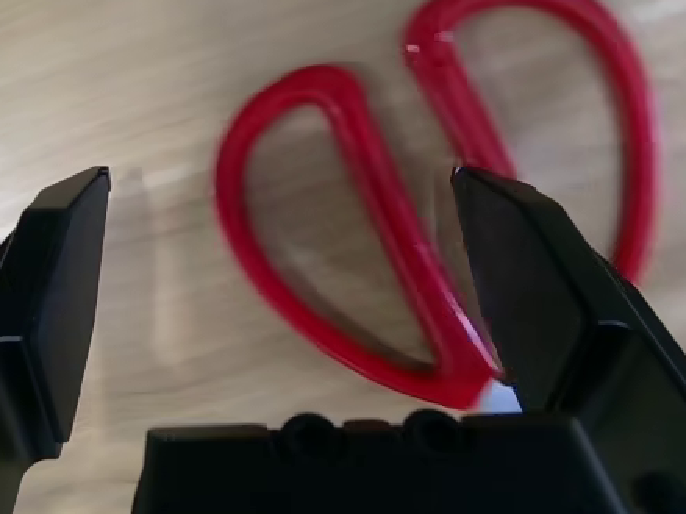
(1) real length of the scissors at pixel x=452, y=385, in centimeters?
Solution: 7.9 centimeters
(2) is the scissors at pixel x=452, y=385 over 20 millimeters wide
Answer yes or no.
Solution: Yes
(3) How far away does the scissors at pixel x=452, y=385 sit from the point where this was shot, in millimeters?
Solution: 140 millimeters
